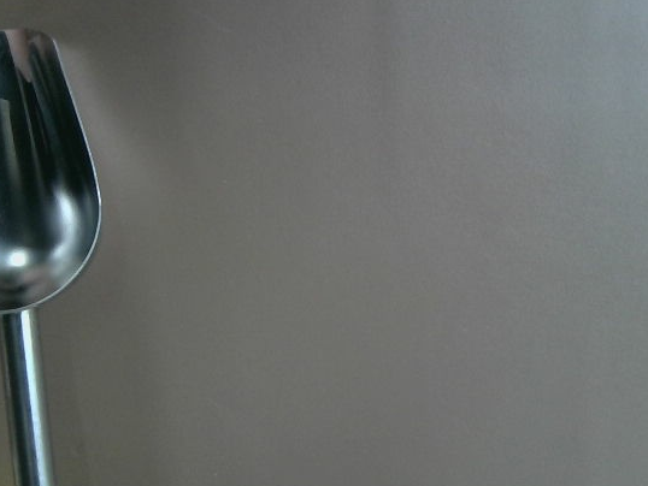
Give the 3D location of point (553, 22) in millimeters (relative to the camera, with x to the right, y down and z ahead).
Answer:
(133, -128, 320)

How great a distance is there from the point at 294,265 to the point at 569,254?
168mm

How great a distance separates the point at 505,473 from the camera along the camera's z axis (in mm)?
359

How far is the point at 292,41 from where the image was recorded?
0.304 m

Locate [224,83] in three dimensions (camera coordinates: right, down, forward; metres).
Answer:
(-0.055, -0.088, 0.303)

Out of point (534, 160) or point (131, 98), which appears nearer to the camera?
point (131, 98)

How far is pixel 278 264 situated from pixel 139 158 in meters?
0.098

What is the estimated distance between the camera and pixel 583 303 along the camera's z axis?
0.348 m

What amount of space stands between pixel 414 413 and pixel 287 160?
17.2cm

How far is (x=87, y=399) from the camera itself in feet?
1.052

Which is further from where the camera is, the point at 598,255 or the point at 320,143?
the point at 598,255

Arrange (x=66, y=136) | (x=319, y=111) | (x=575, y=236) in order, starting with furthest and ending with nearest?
(x=575, y=236)
(x=319, y=111)
(x=66, y=136)

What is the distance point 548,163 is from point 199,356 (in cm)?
23.5

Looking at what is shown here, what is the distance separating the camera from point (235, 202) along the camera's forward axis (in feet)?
1.030

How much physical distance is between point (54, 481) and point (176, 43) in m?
0.233

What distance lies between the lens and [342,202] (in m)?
0.321

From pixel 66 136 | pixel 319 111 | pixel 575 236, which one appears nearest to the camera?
pixel 66 136

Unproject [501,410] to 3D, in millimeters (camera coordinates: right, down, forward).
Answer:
(110, 104, 353)

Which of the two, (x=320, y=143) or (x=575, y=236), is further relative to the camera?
(x=575, y=236)

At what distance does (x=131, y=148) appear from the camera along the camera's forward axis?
303mm

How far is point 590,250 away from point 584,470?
0.144 m

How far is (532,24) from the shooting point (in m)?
0.319

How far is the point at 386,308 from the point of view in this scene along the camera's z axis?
0.334m
